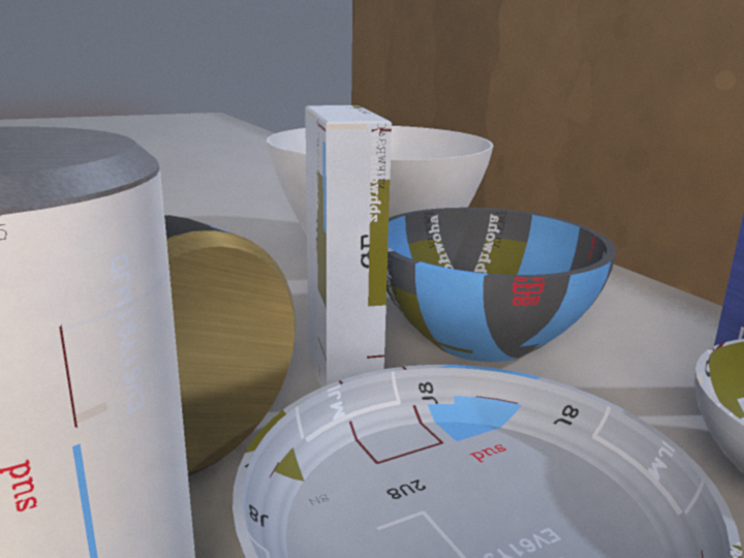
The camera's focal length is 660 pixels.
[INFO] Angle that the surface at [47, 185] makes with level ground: 45 deg
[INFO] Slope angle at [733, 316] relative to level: 90 deg
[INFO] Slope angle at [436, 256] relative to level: 62 deg
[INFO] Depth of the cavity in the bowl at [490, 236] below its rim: 4.5 cm
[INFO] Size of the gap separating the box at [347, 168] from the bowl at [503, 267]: 0.7 cm
